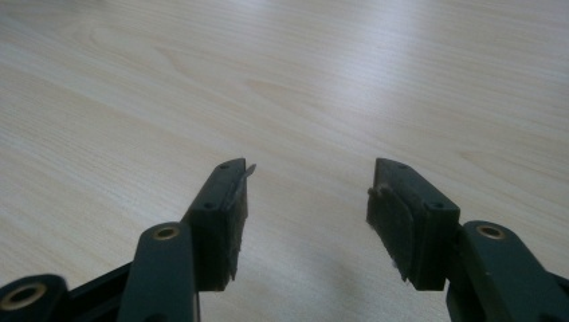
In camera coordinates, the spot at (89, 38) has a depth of 24 centimetres.
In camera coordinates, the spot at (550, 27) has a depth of 27 centimetres.
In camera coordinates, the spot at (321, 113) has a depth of 19 centimetres.
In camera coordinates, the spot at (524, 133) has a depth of 18 centimetres.
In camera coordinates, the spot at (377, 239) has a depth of 14 centimetres.
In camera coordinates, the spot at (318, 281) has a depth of 12 centimetres.
